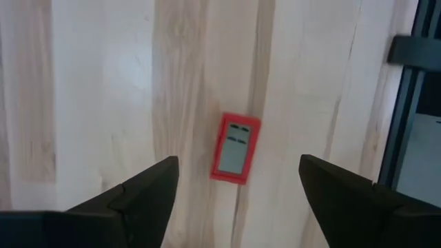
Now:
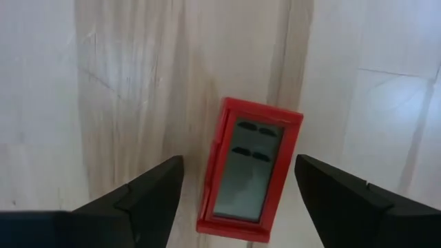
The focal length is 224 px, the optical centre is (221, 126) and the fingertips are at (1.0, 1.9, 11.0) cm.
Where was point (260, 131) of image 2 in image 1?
[241, 129]
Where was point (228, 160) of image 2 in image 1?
[225, 144]
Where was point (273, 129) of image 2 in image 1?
[247, 127]
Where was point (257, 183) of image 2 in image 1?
[240, 155]
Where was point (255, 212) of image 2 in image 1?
[239, 170]
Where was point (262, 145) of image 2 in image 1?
[242, 136]
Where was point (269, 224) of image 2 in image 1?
[246, 175]
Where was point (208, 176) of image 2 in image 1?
[215, 151]
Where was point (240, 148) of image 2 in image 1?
[231, 137]
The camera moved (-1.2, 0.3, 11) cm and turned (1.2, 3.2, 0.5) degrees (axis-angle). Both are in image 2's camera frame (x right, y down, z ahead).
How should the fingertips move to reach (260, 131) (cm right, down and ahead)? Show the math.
Match in image 1: (241, 129)
Lens distortion: small
Without the rotation = (241, 129) rotated by (-1.2, -3.2, -0.5) degrees = (228, 134)
Shift in x = 228 - 260 = -32 px
Pixels from centre = 228 - 221 = 7 px
Depth = (focal length * move right - pixels from centre * move ahead) / shift = (224 * (-1.2) - 7 * 11) / (-32) = (-268.8 - 77) / (-32) = -345.8 / (-32) = 10.8 cm
Right of the camera = (x - centre x) * depth / focal length = (260 - 221) * 10.8 / 224 = 1.9 cm
Down from the camera = (y - centre y) * depth / focal length = (131 - 126) * 10.8 / 224 = 0.2 cm
From the fingertips = (right, down, depth) - fingertips = (1.9, 0.2, 10.8) - (1.0, 1.9, 11.0) = (0.9, -1.7, -0.2) cm
Is that point where the fingertips would close? maybe
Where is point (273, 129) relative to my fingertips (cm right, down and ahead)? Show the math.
Match in image 1: (247, 127)
Lens distortion: small
Without the rotation = (247, 127) rotated by (-1.2, -3.2, -0.5) degrees = (234, 132)
Shift in x = 234 - 273 = -39 px
Pixels from centre = 234 - 221 = 13 px
Depth = (focal length * move right - pixels from centre * move ahead) / shift = (224 * (-1.2) - 13 * 11) / (-39) = (-268.8 - 143) / (-39) = -411.8 / (-39) = 10.6 cm
Right of the camera = (x - centre x) * depth / focal length = (273 - 221) * 10.6 / 224 = 2.5 cm
Down from the camera = (y - centre y) * depth / focal length = (129 - 126) * 10.6 / 224 = 0.1 cm
From the fingertips = (right, down, depth) - fingertips = (2.5, 0.1, 10.6) - (1.0, 1.9, 11.0) = (1.5, -1.8, -0.4) cm
Is that point where the fingertips would close? maybe
